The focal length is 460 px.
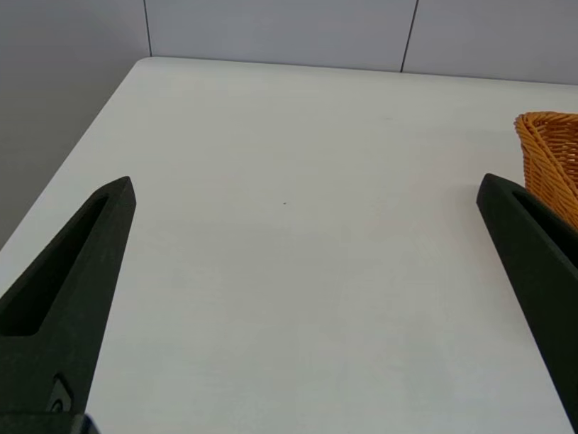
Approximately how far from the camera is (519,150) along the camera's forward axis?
567 millimetres

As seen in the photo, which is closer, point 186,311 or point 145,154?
point 186,311

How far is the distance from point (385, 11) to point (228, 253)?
1.488 ft

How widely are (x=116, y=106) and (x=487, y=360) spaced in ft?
1.607

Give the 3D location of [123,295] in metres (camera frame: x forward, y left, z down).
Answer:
(0.350, 0.128, 0.061)

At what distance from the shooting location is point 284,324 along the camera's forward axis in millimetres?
345

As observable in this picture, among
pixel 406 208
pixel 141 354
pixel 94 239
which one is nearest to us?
pixel 94 239

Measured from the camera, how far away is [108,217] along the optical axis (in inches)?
3.89

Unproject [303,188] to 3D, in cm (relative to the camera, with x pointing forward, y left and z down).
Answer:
(47.1, -1.5, -2.9)

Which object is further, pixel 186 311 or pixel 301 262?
pixel 301 262

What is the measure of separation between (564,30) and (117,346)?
2.382ft

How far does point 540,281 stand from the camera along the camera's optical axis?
0.320 feet

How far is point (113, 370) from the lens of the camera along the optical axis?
30.5cm

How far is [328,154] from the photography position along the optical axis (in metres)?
0.523

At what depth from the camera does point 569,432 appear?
301 mm

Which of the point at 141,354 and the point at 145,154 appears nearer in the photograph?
the point at 141,354

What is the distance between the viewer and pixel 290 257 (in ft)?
1.304

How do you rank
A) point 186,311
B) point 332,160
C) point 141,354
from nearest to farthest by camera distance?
point 141,354
point 186,311
point 332,160

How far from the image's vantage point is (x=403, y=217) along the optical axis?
1.482ft

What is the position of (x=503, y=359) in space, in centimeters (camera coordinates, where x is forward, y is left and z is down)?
(33.9, -15.7, 10.5)

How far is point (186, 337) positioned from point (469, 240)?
27.3cm

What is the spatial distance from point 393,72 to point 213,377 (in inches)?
22.12

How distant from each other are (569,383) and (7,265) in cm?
39.4
